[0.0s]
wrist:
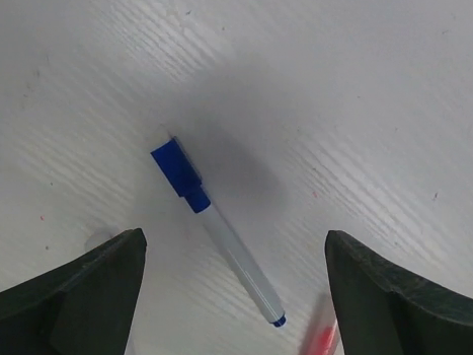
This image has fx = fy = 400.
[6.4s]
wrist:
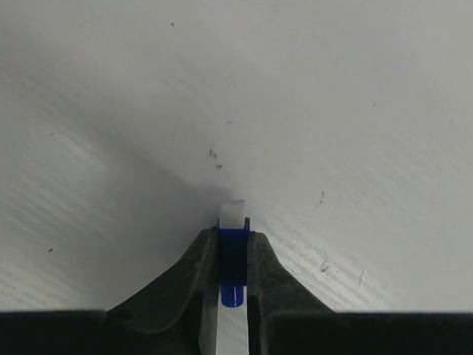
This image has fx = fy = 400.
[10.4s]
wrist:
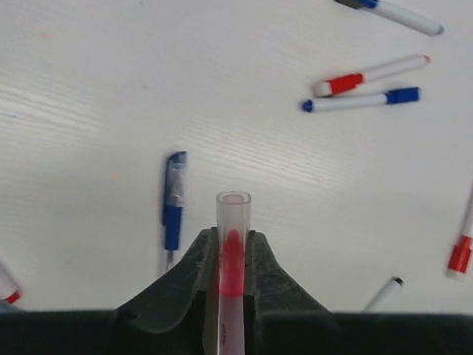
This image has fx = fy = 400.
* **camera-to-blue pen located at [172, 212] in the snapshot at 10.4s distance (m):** 0.26
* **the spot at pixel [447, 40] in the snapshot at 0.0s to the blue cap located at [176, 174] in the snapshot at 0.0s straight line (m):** 0.13
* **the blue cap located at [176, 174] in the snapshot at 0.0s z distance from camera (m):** 0.17
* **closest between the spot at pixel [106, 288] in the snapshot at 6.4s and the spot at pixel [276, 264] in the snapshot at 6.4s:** spot at pixel [276, 264] in the snapshot at 6.4s
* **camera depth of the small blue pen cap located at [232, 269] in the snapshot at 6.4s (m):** 0.14
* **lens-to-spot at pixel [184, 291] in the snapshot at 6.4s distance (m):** 0.09
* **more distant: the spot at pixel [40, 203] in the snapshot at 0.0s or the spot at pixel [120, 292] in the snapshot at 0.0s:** spot at pixel [40, 203] in the snapshot at 0.0s
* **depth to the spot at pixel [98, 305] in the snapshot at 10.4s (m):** 0.25
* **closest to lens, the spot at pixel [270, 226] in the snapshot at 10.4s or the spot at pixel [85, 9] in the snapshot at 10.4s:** spot at pixel [85, 9] in the snapshot at 10.4s
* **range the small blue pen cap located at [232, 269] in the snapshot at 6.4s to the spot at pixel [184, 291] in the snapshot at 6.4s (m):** 0.06
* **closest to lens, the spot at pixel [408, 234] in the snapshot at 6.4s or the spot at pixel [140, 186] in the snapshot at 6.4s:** spot at pixel [140, 186] in the snapshot at 6.4s
